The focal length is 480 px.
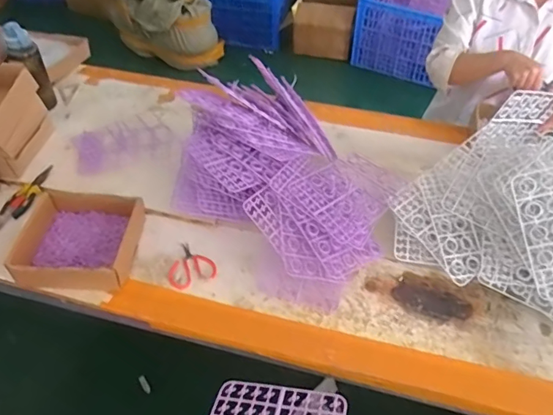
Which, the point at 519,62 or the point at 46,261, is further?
the point at 519,62

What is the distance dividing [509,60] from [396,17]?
49.56 inches

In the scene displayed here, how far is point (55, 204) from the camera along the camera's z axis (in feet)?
3.357

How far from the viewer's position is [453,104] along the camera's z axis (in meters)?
1.408

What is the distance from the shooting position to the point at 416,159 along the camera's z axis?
3.962 ft

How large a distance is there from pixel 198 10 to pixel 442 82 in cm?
149.8

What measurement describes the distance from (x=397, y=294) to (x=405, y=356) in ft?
0.453

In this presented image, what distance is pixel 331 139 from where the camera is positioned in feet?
4.127

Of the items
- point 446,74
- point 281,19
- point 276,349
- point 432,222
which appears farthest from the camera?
point 281,19

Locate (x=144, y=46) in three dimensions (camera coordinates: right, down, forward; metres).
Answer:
(-0.662, -0.809, 2.395)

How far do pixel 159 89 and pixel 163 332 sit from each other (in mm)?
735

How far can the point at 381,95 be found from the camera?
8.454 feet

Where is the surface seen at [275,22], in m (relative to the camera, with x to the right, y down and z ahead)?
(-0.005, -0.965, 2.488)

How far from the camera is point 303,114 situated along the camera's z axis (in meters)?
1.027

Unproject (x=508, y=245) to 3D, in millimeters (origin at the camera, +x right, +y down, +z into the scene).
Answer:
(432, 70, 887)

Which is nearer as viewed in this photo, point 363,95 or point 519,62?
point 519,62

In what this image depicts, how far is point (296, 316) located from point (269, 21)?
1963 millimetres

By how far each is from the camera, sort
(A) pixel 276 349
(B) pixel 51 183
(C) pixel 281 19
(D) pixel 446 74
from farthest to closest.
(C) pixel 281 19
(D) pixel 446 74
(B) pixel 51 183
(A) pixel 276 349

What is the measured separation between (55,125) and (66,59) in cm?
33.9

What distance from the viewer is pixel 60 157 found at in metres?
1.134

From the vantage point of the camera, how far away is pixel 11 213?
1038mm

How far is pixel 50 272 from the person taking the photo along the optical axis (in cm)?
90.7

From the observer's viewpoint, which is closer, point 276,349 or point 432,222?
point 276,349
